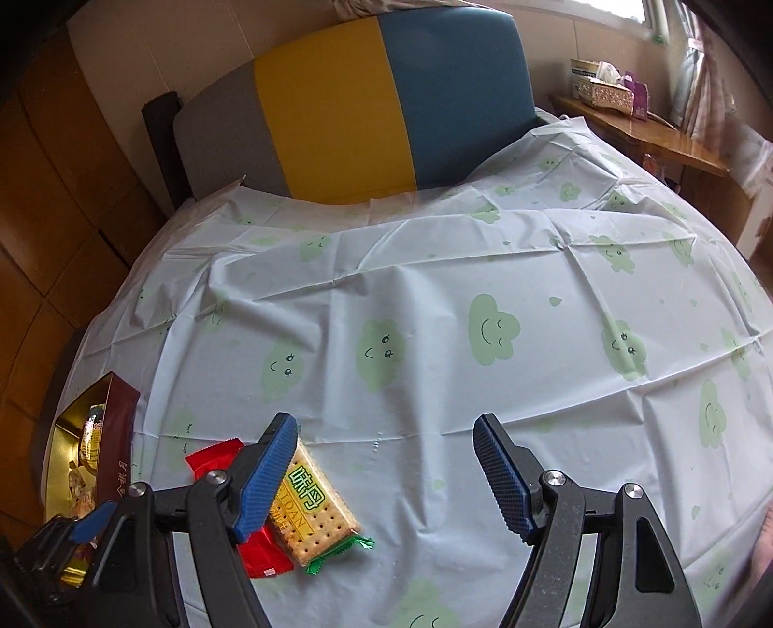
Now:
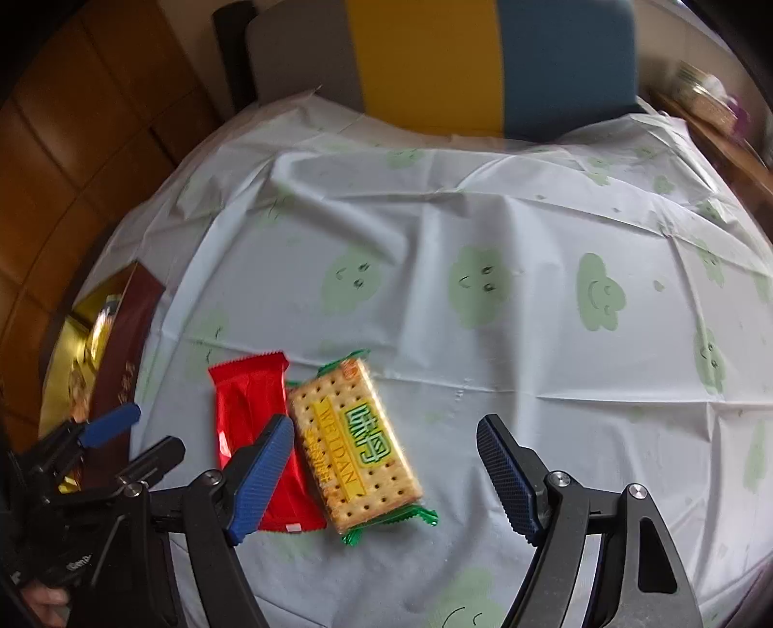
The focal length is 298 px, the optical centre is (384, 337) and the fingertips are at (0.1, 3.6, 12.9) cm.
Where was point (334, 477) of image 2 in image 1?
[289, 524]
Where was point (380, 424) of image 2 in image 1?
[314, 479]
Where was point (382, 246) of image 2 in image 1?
[302, 336]
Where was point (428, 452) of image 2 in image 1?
[358, 494]
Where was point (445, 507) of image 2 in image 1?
[382, 534]
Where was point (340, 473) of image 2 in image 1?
[293, 520]
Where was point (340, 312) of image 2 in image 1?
[277, 398]
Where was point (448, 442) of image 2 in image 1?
[372, 484]
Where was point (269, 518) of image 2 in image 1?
[250, 567]
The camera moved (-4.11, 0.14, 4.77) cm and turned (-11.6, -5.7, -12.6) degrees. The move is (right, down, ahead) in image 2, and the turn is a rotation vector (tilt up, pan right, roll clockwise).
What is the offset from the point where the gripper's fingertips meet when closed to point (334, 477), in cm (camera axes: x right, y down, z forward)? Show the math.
Same point in image 1: (289, 524)
Lens distortion: too large to triangulate
Depth: about 13.9 cm
Right of the camera: about -2.5 cm
Down from the camera: about 7.2 cm
From the fingertips = (right, down, depth) - fingertips = (-2.5, 7.2, 13.9) - (0.1, 3.6, 12.9) = (-2.6, 3.6, 1.0) cm
Between the fingers? no
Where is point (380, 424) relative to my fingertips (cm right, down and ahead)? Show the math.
Same point in image 1: (314, 479)
Lens distortion: too large to triangulate
Depth: about 14.9 cm
Right of the camera: about -0.2 cm
Down from the camera: about 4.5 cm
From the fingertips = (right, down, depth) - fingertips = (-0.2, 4.5, 14.9) - (0.1, 3.6, 12.9) = (-0.3, 0.9, 2.0) cm
Between the fingers? no
